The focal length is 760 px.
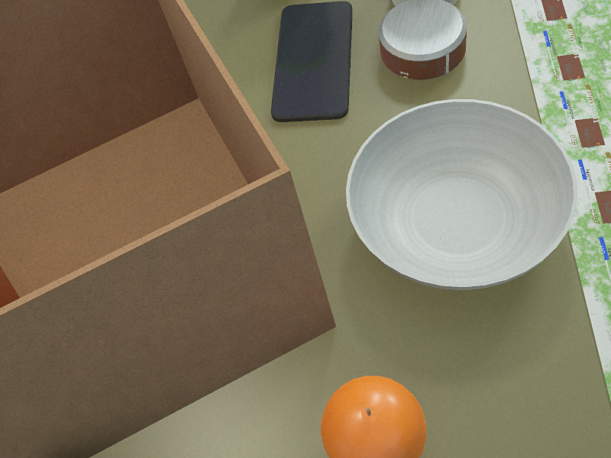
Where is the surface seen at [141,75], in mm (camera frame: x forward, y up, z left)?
(723, 146, 156)

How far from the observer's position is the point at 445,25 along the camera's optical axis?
734 millimetres

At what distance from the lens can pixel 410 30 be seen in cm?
73.8

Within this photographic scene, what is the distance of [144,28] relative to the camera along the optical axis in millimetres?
686

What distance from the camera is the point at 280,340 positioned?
599mm

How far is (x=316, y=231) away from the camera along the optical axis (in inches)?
26.64

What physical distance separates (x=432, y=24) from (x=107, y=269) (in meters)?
0.445

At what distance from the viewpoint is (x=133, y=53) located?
2.298 ft

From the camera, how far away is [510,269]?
23.82 inches

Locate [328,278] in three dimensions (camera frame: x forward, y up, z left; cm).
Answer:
(65.0, -4.3, -1.9)

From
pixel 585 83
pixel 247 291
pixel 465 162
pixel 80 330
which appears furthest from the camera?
pixel 585 83

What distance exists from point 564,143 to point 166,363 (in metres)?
1.190

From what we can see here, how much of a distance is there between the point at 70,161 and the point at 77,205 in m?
0.057

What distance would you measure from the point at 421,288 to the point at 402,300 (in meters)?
0.019

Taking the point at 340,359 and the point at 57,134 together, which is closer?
the point at 340,359

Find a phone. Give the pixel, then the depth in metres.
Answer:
(313, 62), 0.773 metres

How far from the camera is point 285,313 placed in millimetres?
568

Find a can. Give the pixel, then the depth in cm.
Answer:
(422, 39), 73.0 cm

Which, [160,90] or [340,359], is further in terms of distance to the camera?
[160,90]

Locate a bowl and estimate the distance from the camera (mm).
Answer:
[461, 194], 669 mm
